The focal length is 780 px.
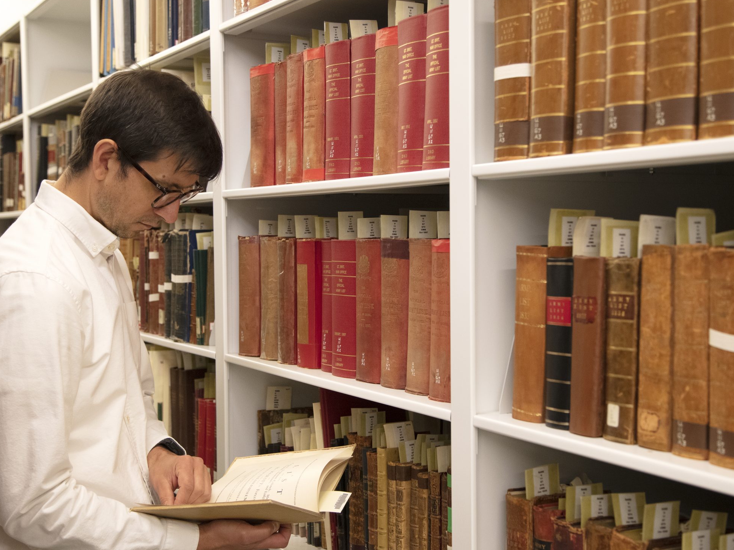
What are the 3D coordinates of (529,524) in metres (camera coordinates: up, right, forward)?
(-0.39, 0.25, 1.20)

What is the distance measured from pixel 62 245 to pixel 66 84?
2.35m

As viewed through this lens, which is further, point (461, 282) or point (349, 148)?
point (349, 148)

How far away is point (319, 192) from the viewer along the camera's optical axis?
1.61 meters

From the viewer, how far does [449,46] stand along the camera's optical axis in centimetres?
125

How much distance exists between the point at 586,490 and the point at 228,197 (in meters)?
1.12

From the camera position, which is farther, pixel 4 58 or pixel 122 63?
pixel 4 58

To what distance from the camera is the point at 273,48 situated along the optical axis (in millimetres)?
1853

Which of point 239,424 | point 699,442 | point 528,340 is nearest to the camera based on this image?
point 699,442

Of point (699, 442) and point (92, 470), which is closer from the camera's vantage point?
point (699, 442)

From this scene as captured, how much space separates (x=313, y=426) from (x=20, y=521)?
0.73m

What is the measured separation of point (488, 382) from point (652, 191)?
1.52ft

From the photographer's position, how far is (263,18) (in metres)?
1.77

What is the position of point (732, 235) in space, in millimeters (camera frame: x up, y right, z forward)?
(51, 473, 992)

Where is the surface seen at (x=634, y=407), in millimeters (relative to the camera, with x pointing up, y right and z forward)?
(-176, 356, 1023)

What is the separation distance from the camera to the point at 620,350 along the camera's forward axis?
1036mm

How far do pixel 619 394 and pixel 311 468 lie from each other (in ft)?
1.86

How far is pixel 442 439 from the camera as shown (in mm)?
1481

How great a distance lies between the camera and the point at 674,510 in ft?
3.50

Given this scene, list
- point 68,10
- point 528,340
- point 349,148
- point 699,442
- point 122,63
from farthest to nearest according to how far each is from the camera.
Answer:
point 68,10, point 122,63, point 349,148, point 528,340, point 699,442

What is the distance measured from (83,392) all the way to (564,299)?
79cm

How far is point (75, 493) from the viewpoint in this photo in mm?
1226

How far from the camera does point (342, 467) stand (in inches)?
55.3
